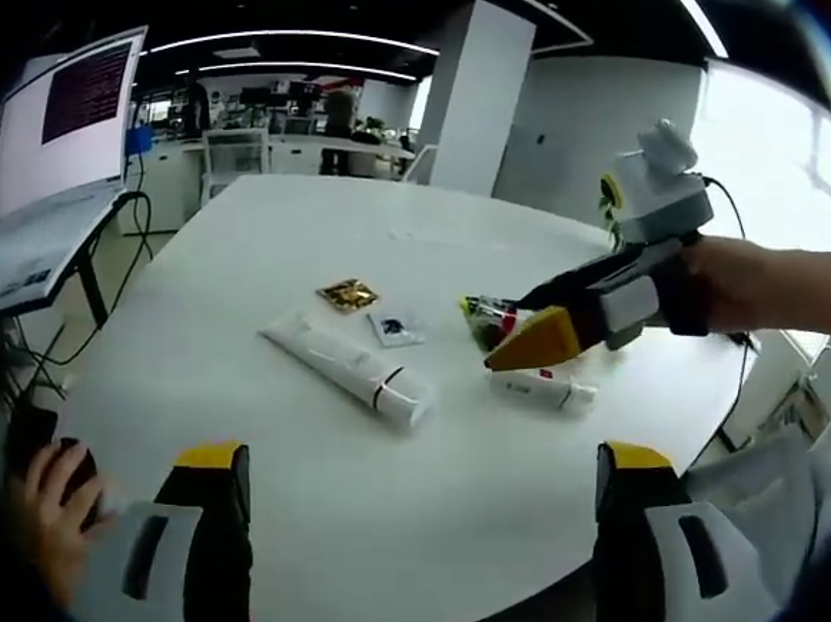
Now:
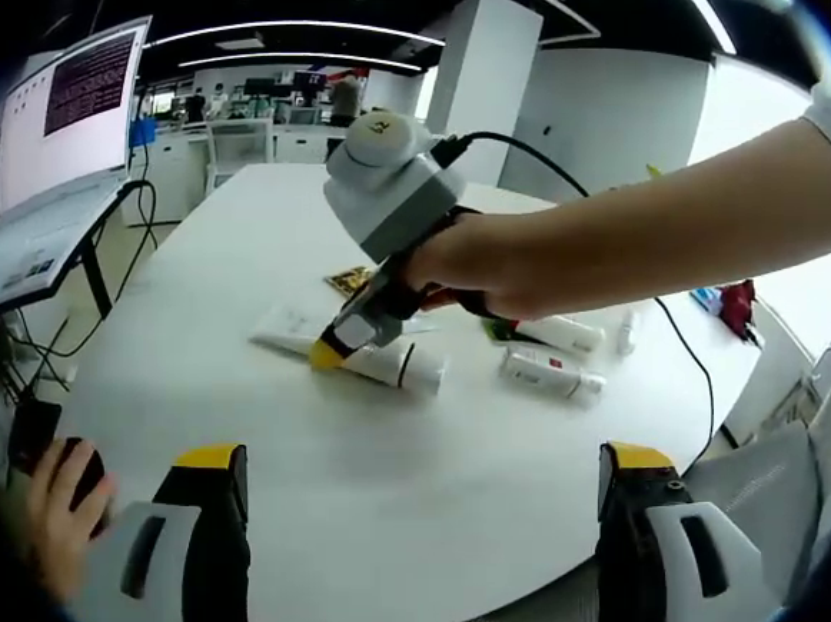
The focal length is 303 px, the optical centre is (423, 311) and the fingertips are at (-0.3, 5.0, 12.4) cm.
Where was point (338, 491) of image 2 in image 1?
[338, 498]
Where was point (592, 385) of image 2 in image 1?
[584, 394]
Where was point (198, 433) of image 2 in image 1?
[197, 438]
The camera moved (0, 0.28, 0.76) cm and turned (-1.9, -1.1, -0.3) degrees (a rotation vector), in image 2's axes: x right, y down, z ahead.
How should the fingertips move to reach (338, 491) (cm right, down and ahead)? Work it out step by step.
In image 1: (338, 498)
Lens distortion: too large to triangulate
Estimated depth ≈ 17.5 cm
Right of the camera ≈ -5.8 cm
Down from the camera ≈ 12.3 cm
Offset = (right, down, depth) - fingertips = (-5.8, 12.3, 17.5) - (-0.3, 5.0, 12.4) = (-5.5, 7.3, 5.1) cm
Is that point where the fingertips would close? no
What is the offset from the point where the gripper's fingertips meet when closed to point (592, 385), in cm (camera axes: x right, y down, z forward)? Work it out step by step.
In image 1: (584, 394)
Lens distortion: too large to triangulate
Estimated depth ≈ 27.8 cm
Right of the camera ≈ 18.0 cm
Down from the camera ≈ 7.9 cm
Offset = (right, down, depth) - fingertips = (18.0, 7.9, 27.8) - (-0.3, 5.0, 12.4) = (18.3, 2.9, 15.4) cm
Is that point where the fingertips would close? no
